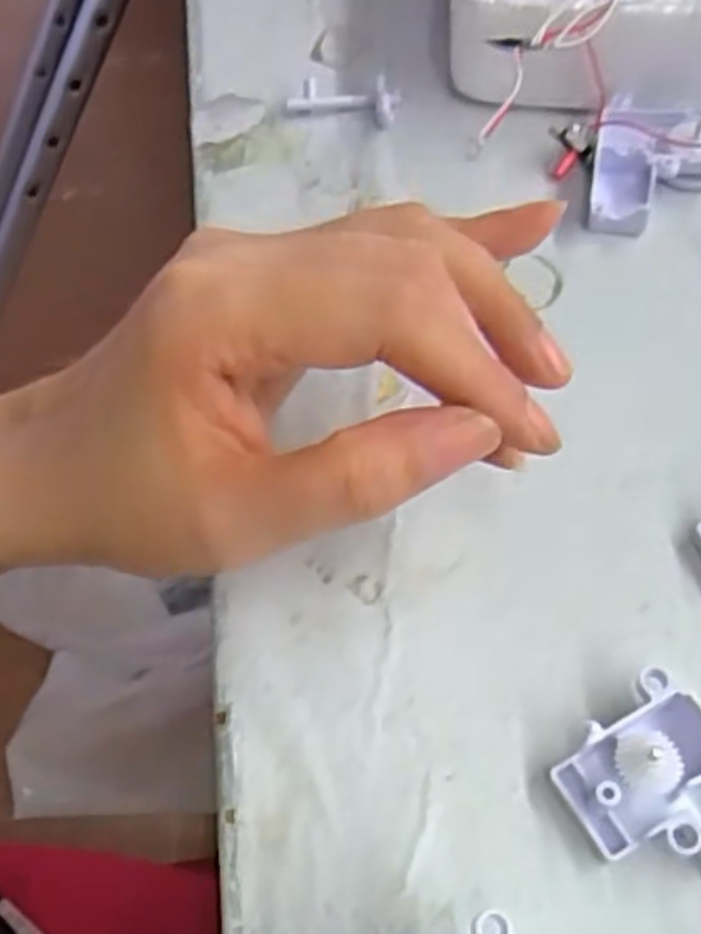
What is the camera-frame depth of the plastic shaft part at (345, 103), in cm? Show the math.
Edges: (286, 100), (395, 115)
Physical size across the line of sight ~ 3.7 cm
Size in the image = sqrt((395 - 286)**2 + (115 - 100)**2) = 110 px
Focal length ~ 990 px
Distance = focal length * physical size / size in the image = 990 * 3.7 / 110 = 33.3 cm
